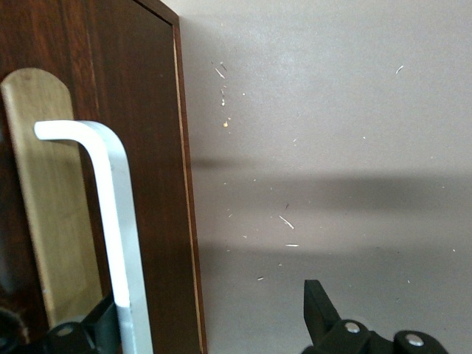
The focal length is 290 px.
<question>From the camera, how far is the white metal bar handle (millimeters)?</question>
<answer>110 millimetres.</answer>
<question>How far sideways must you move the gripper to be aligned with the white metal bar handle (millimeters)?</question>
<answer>Left 42 millimetres.</answer>
